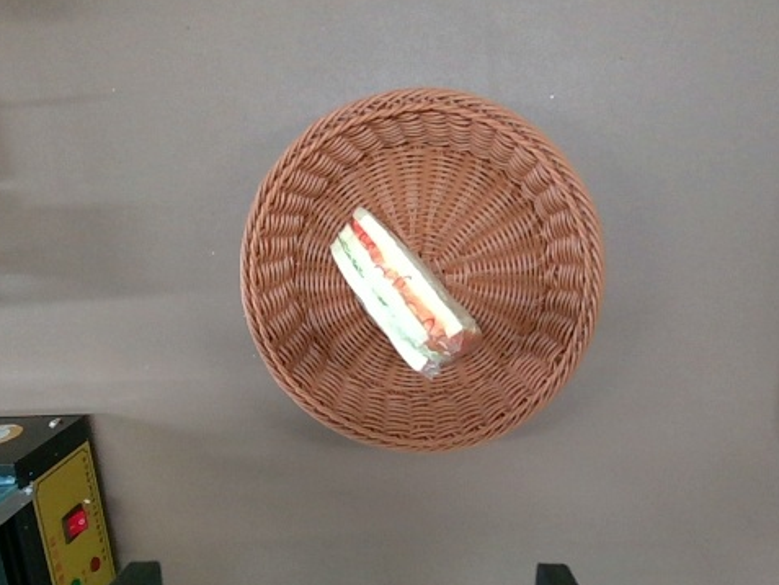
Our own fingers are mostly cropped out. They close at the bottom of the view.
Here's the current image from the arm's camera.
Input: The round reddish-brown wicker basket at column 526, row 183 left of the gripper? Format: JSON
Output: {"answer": false}
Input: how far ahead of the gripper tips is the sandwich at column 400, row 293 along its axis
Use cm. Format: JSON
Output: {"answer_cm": 32}
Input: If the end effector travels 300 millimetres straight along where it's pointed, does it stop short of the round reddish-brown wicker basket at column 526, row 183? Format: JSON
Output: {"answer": true}
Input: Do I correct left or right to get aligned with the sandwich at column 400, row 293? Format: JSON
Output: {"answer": "right"}
